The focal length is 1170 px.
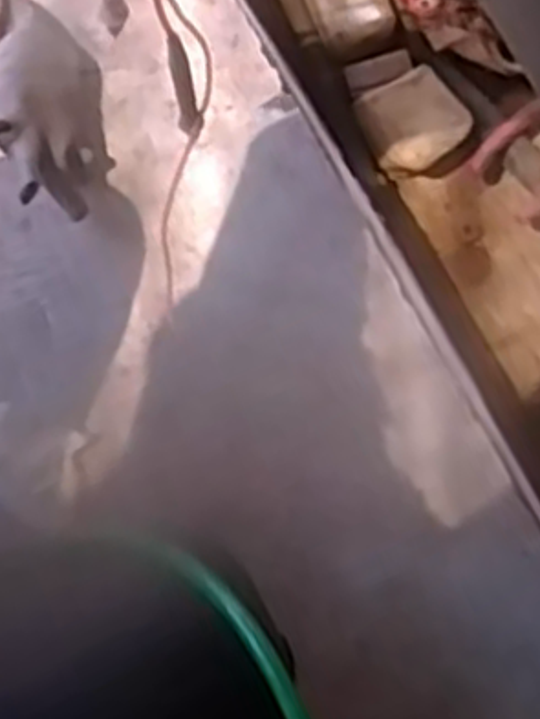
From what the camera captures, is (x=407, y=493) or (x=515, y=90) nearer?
(x=515, y=90)

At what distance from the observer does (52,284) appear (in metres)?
0.76

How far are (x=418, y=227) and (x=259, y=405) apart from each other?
16.7 centimetres

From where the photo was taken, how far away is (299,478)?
73.5 centimetres

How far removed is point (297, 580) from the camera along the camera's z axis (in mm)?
718

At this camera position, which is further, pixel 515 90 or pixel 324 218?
pixel 324 218

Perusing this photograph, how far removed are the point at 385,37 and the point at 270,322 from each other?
207mm

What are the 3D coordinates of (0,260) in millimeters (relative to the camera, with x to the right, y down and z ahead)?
(-177, -66, 766)

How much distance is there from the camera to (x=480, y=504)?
2.371ft

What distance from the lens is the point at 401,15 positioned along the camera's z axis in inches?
25.26

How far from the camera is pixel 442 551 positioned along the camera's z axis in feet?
2.36

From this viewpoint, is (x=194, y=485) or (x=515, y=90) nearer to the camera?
(x=515, y=90)

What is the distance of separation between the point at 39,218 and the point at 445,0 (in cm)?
30.4

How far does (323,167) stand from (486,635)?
1.014 ft

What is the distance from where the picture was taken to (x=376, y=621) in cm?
71.6

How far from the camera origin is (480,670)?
0.72 m

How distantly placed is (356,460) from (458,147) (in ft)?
0.69

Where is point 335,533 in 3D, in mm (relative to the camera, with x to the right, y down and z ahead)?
(40, 105, 726)

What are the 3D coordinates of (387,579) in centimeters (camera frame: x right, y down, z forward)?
(7.1, 13.1, 71.8)

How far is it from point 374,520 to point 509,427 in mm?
124

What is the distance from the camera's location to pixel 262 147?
2.529 feet
